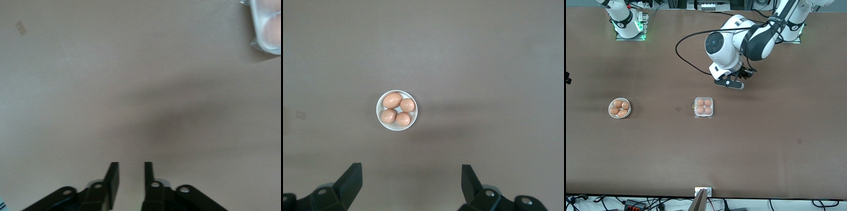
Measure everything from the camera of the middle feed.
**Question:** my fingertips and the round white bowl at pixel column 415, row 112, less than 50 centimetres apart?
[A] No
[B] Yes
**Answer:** [B] Yes

